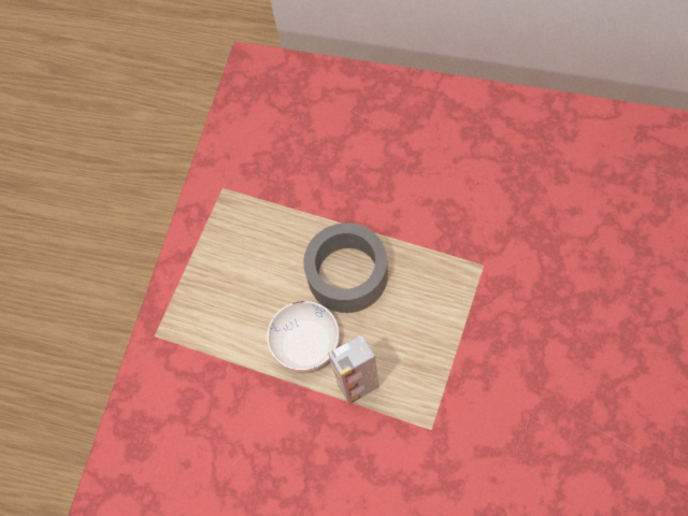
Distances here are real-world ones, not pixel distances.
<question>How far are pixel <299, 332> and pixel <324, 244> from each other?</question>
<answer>116 millimetres</answer>
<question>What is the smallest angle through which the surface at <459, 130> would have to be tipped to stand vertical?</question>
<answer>90 deg</answer>
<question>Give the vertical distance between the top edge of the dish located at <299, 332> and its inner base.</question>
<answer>33 millimetres</answer>
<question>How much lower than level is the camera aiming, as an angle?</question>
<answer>66 deg</answer>
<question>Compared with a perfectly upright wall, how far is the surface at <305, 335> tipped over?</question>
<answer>90 deg</answer>
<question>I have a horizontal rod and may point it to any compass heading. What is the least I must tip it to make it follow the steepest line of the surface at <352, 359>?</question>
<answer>0 deg</answer>
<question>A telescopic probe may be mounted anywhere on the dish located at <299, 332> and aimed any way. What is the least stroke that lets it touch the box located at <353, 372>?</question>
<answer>23 millimetres</answer>
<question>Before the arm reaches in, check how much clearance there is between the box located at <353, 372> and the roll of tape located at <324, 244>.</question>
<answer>75 millimetres</answer>
